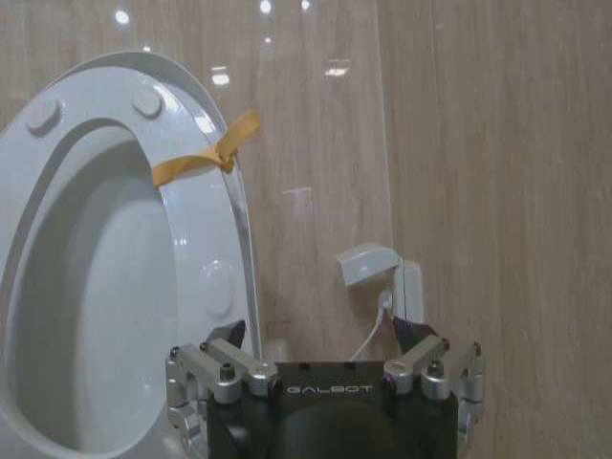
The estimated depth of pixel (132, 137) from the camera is 414 mm.
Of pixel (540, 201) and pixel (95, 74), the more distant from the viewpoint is pixel (95, 74).
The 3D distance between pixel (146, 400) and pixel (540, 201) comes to 504 mm.
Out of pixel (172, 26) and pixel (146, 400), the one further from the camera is pixel (172, 26).
